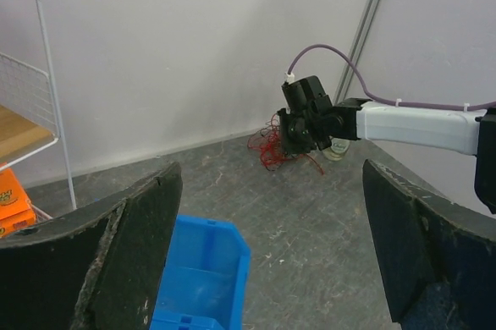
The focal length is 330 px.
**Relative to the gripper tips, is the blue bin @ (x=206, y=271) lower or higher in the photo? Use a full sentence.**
In the photo, the blue bin @ (x=206, y=271) appears lower than the gripper tips.

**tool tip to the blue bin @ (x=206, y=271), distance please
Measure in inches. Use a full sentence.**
From the end effector fingertips to the blue bin it is 17.5 in.

